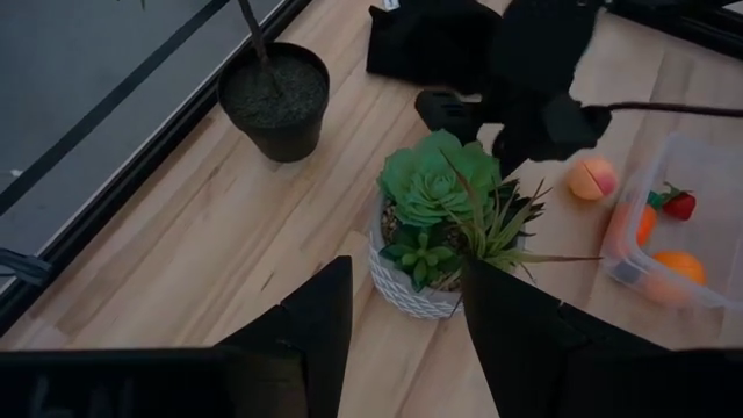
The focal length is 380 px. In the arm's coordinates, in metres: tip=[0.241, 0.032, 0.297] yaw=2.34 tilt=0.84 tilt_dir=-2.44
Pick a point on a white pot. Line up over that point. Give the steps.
White pot: at (424, 290)
Going straight down, the gripper lands at: (363, 372)
Error right in the picture ≈ 0.041 m
Error up in the picture ≈ 0.048 m
Picture right, in the arm's axes = (cos(yaw), sin(yaw)) = (cos(2.34), sin(2.34)) = (-0.696, 0.718)
Picture up, in the arm's axes = (-sin(yaw), cos(yaw)) = (-0.718, -0.696)
Move = error right × picture right + error up × picture up = 0.041 × (-0.696, 0.718) + 0.048 × (-0.718, -0.696) = (-0.063, -0.004) m
New position = tip + move = (0.241, 0.032) + (-0.063, -0.004) = (0.178, 0.028) m
Length of the move = √((-0.063)² + (-0.004)²) = 0.063 m
Lined up before the move (within 0.02 m)? 0.063 ≥ 0.02, so no
